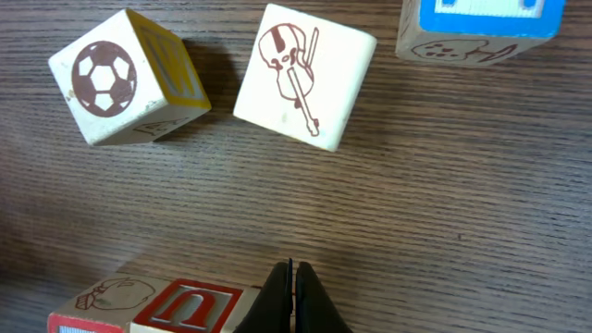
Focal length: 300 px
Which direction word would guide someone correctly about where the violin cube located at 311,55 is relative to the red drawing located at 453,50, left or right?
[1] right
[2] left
[2] left
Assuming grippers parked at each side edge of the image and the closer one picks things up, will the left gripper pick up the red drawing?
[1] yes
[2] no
[2] no
